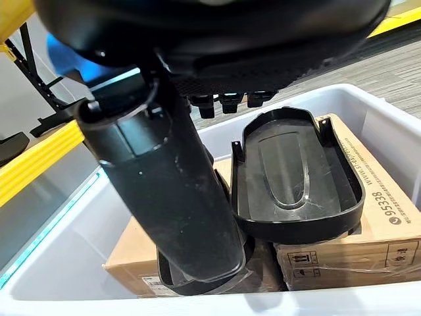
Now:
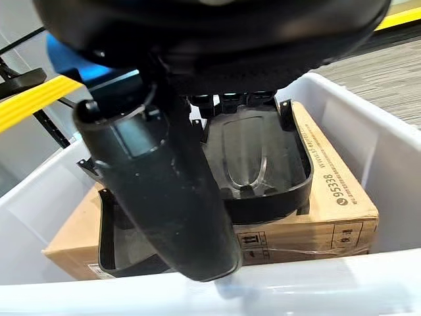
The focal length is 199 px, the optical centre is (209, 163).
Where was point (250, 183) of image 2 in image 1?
[295, 202]
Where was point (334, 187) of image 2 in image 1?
[385, 206]
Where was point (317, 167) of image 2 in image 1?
[363, 184]
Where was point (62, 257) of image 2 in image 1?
[119, 271]
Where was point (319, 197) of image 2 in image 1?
[369, 215]
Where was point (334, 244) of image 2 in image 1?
[388, 263]
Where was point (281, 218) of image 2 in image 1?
[332, 238]
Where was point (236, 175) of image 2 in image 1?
[279, 194]
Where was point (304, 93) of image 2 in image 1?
[339, 105]
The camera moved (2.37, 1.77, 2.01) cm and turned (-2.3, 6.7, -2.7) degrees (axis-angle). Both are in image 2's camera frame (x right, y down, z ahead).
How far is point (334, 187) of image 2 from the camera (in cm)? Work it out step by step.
In image 1: (385, 206)
Lens distortion: small
Corrected for the turn = (385, 206) rotated by (2.3, -6.7, 2.7) degrees = (344, 201)
Disparity in y = 201 - 187 = 14 px
Pixels from centre = 201 - 163 = 38 px
Depth = (focal length * move down - pixels from centre * move ahead) / disparity = (199 * 1.77 - 38 * 2.01) / 14 = (352.23 - 76.38) / 14 = 275.85 / 14 = 19.7 cm
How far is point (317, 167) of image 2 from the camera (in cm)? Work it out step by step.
In image 1: (363, 184)
Lens distortion: small
Corrected for the turn = (363, 184) rotated by (2.3, -6.7, 2.7) degrees = (327, 181)
Disparity in y = 181 - 167 = 14 px
Pixels from centre = 181 - 163 = 18 px
Depth = (focal length * move down - pixels from centre * move ahead) / disparity = (199 * 1.77 - 18 * 2.01) / 14 = (352.23 - 36.18) / 14 = 316.05 / 14 = 22.6 cm
